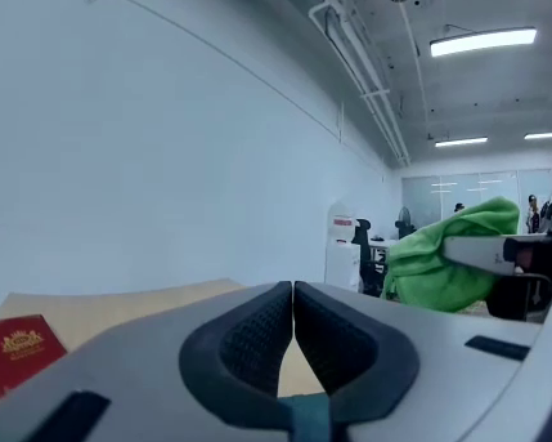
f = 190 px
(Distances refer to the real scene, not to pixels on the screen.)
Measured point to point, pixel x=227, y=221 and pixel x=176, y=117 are 65cm apart.
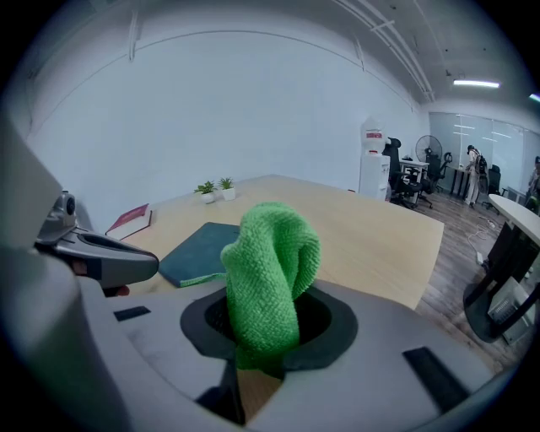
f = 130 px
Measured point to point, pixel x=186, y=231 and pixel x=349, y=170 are 168cm apart.
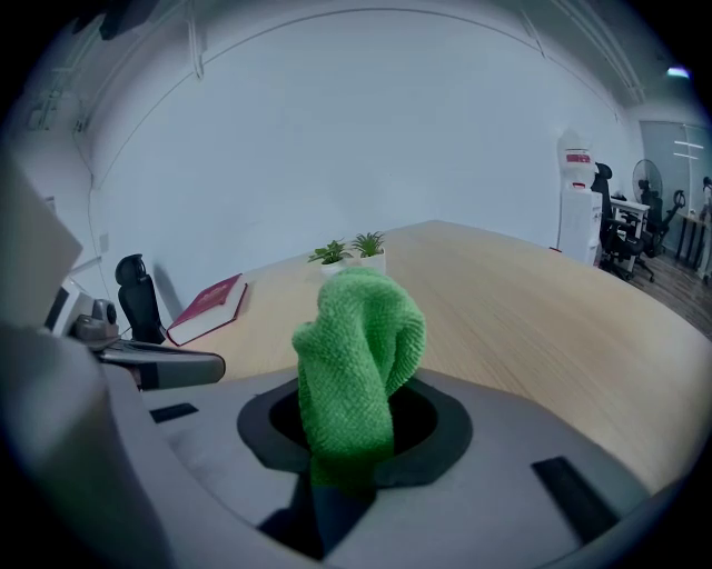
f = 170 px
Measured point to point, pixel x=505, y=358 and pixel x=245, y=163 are 110cm apart.
